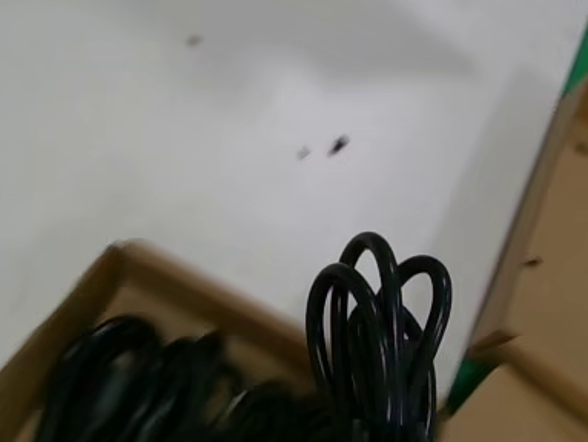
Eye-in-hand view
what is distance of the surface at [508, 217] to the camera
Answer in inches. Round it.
16
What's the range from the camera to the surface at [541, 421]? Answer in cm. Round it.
33
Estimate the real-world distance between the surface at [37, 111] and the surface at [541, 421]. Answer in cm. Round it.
34
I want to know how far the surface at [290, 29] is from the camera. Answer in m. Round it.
0.44
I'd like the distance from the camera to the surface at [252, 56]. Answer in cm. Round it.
42
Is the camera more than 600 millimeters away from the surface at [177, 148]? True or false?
false
